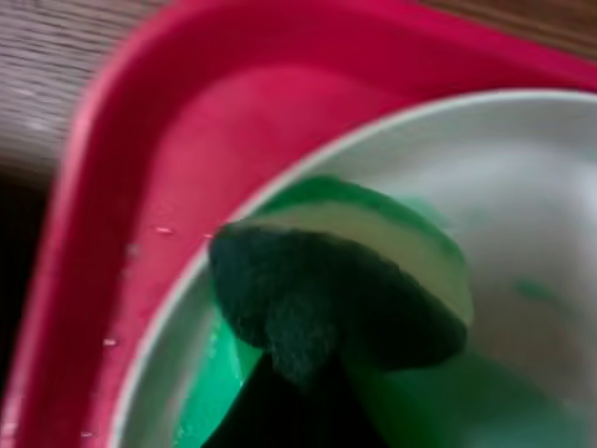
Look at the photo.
How far does the camera sit from the spot at pixel (560, 25)?
Its depth is about 11 centimetres.
Along the viewing direction, how far away is the spot at pixel (292, 162)?
Its depth is about 10 centimetres.
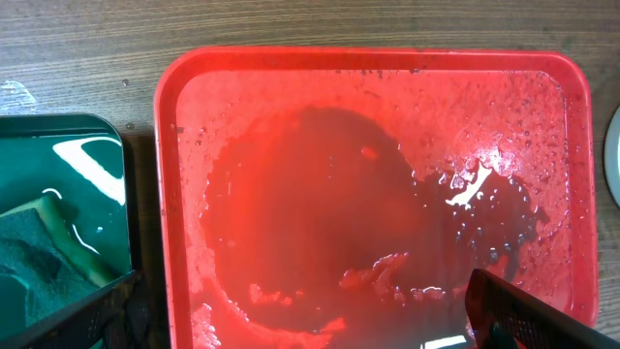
How far does the camera sit from the green sponge near (39, 263)?
Its depth is about 24 centimetres.
Along the viewing direction, how far away is the spot at pixel (81, 245)?
Its depth is about 24 centimetres.
